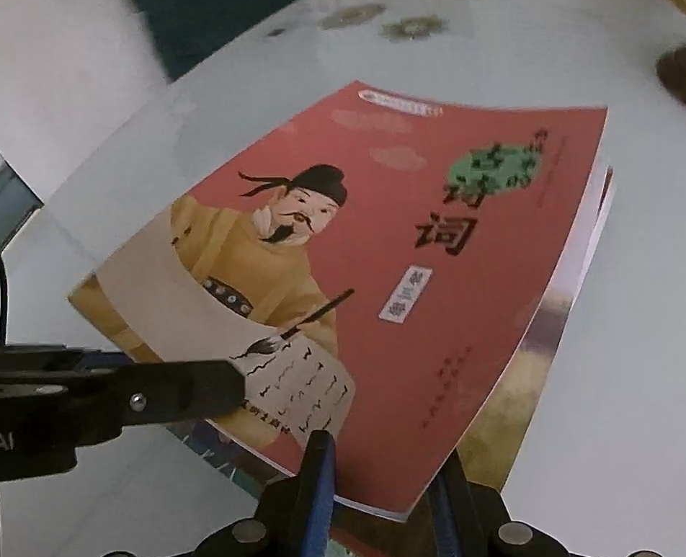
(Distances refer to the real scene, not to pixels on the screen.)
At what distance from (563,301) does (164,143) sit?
15.48 inches

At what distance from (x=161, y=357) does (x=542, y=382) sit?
0.444 feet

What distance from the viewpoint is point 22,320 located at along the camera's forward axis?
320 mm

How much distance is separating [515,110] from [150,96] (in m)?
1.37

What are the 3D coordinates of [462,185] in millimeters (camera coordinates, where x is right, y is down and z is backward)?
(52, -42, -191)

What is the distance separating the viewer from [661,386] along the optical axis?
0.15 meters

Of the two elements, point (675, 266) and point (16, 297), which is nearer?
point (675, 266)

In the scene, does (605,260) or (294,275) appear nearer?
(294,275)

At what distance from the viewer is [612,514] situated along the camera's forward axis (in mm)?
128

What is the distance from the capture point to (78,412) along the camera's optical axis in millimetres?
87

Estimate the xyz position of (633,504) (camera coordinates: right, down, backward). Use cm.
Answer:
(11.1, 8.4, -12.7)

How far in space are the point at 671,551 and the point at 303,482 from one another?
146mm

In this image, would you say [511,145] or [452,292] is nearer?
[452,292]

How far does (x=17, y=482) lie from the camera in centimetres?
21.8

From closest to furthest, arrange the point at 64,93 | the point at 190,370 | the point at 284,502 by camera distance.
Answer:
the point at 284,502 < the point at 190,370 < the point at 64,93

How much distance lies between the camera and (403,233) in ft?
0.59

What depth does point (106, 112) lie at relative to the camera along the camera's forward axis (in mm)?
1189

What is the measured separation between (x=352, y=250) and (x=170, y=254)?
0.07 metres

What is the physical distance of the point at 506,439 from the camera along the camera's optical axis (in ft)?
0.44

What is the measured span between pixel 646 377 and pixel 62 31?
1467mm

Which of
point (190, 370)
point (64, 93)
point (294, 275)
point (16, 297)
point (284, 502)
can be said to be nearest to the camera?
point (284, 502)

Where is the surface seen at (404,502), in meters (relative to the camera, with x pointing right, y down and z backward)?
(0.015, 0.057, -0.102)

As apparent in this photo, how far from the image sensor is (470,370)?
0.13 metres
